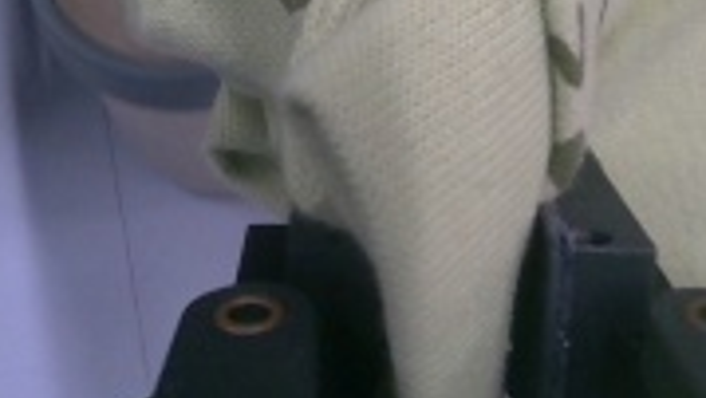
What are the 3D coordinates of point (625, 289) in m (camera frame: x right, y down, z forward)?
(0.024, 0.008, 0.077)

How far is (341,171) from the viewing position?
7.5 centimetres

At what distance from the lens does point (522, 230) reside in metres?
0.081

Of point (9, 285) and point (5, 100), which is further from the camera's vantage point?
point (5, 100)

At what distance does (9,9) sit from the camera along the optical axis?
0.919 feet

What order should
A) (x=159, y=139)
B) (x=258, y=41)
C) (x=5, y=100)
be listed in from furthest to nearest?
(x=5, y=100), (x=159, y=139), (x=258, y=41)

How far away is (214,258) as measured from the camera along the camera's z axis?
0.252 metres

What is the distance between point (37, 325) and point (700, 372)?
0.212m

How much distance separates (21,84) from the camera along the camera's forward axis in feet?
0.886

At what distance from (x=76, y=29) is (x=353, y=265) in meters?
0.122

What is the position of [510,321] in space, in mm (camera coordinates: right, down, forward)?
(15, 12, 83)

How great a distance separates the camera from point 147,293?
0.812 ft

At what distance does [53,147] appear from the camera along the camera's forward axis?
0.263 metres

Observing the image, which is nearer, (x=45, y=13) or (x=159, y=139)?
(x=45, y=13)

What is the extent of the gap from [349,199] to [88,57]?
117 mm

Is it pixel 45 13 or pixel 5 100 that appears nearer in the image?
pixel 45 13

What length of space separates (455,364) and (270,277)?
0.021 m

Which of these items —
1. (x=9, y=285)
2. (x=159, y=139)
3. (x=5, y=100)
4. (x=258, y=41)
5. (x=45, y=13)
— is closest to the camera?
(x=258, y=41)

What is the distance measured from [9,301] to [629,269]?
0.209 m

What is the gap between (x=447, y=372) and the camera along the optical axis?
7.8 cm

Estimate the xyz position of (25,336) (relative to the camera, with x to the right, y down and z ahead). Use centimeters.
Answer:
(-9.1, 3.8, 24.1)

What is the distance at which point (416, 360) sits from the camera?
0.252 feet
